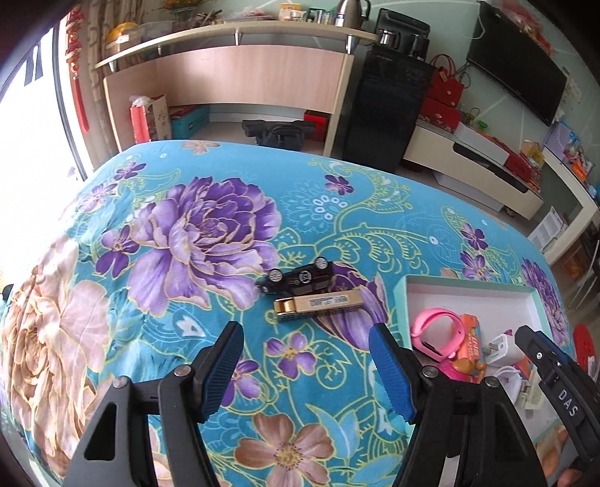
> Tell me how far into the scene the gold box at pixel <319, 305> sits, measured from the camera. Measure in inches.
Approximately 8 inches.
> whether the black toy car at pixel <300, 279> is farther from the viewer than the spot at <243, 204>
No.
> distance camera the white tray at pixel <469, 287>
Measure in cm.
Approximately 23 centimetres.
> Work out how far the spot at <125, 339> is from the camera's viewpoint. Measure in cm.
Approximately 16 centimetres.
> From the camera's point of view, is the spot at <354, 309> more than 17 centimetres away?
Yes.
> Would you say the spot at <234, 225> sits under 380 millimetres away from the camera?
Yes.
